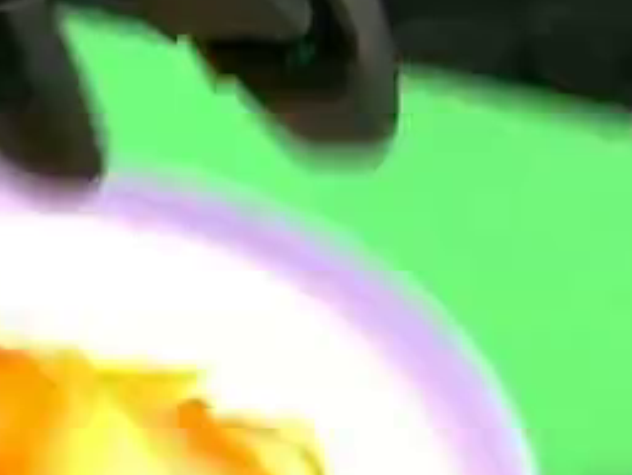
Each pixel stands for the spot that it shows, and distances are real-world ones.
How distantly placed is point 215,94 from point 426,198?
0.378ft

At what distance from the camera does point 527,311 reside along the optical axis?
13.98 inches

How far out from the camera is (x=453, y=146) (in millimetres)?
484

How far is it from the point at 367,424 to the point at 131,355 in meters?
0.066

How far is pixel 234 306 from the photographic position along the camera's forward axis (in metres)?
0.289

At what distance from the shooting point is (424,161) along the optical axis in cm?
45.4

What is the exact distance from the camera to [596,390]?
0.322 m

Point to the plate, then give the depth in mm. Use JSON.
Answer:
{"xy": [443, 414], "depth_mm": 255}

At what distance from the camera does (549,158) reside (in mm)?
499

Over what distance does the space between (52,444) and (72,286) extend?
12.4 cm

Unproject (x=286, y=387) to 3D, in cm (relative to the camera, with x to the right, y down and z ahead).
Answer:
(-0.9, 4.1, 27.0)

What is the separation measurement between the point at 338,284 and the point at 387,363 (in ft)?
0.095

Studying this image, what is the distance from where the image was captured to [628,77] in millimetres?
974

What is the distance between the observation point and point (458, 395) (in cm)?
25.7

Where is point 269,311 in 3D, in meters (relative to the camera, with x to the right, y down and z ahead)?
(-0.014, 0.022, 0.290)
